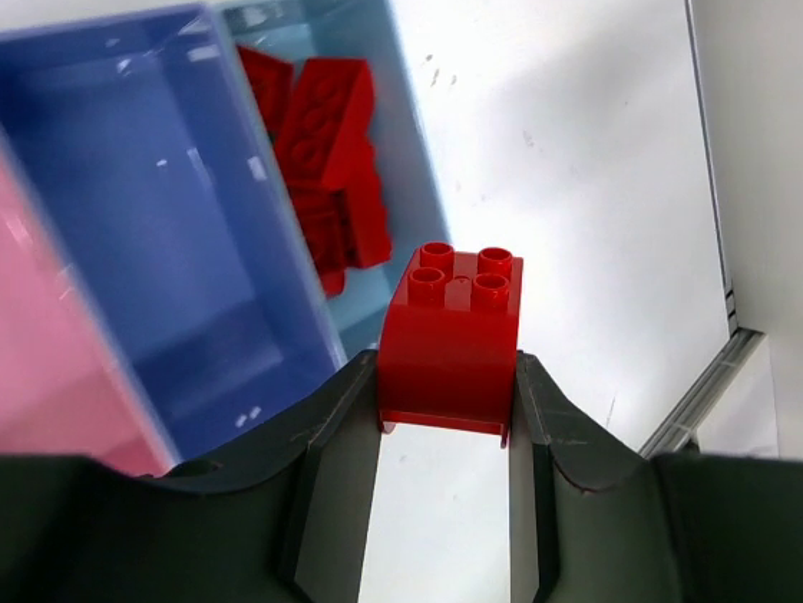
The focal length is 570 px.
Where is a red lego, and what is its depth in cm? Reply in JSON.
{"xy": [448, 346], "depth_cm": 13.1}
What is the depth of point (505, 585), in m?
0.456
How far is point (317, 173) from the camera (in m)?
0.250
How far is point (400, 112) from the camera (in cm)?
25.3
